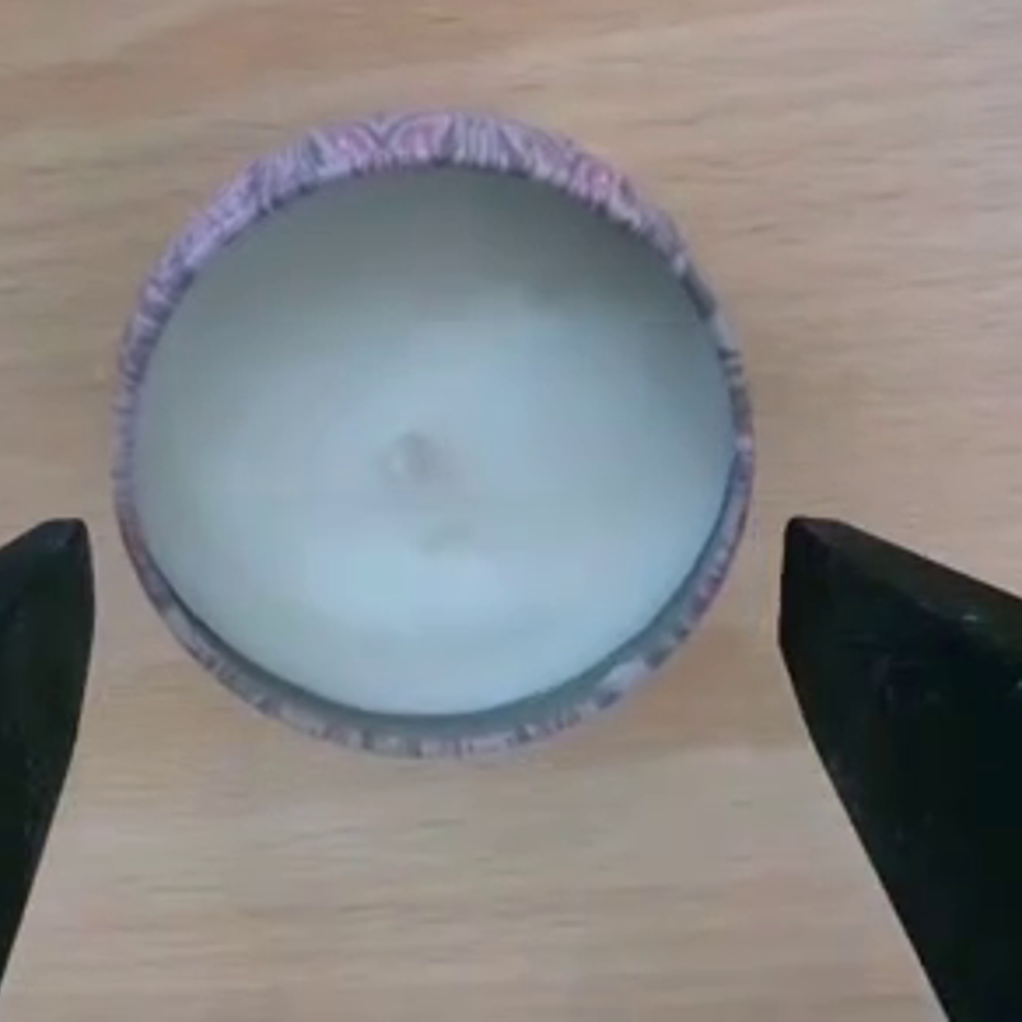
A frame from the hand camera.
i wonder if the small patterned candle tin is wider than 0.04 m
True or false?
true
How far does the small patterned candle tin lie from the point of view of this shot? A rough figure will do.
about 0.11 m
